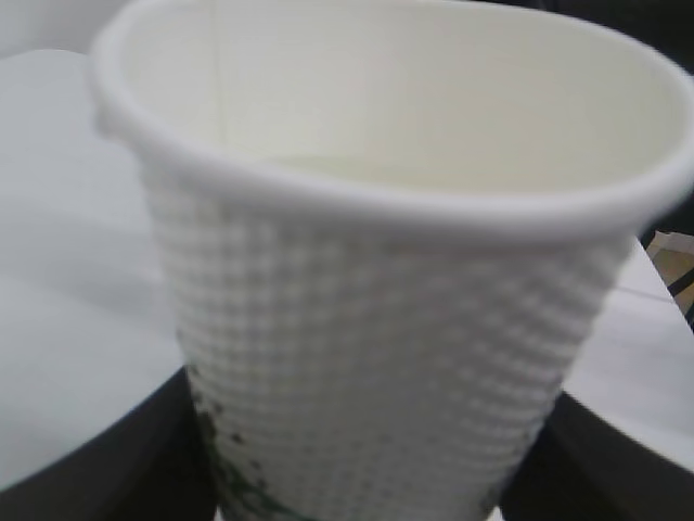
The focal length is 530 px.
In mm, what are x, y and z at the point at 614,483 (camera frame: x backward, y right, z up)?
(-63, 31, -28)

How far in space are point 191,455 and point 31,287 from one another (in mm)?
208

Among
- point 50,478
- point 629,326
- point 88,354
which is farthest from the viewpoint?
point 629,326

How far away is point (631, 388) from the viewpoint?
0.273m

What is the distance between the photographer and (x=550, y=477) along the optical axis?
0.244 ft

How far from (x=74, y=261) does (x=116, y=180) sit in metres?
0.090

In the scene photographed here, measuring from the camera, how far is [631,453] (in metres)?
0.069

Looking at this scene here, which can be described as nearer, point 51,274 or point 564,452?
point 564,452

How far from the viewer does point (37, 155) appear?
1.149ft

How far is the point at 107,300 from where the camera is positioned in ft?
0.828

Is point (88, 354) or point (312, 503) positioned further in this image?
point (88, 354)

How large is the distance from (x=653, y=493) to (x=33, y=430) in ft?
0.646

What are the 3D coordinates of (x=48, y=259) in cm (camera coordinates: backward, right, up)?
(-26.6, -14.8, -0.8)

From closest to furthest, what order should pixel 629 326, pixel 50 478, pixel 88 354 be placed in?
pixel 50 478
pixel 88 354
pixel 629 326

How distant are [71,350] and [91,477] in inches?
7.19

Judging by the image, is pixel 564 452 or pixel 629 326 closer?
pixel 564 452

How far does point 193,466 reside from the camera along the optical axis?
8.0cm

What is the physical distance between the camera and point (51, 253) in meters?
0.271

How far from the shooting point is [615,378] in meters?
0.277

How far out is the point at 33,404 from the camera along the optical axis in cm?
19.8

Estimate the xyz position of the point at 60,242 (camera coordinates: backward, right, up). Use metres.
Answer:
(-0.280, -0.149, 0.000)

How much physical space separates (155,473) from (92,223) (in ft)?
0.870

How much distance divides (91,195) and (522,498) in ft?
1.014
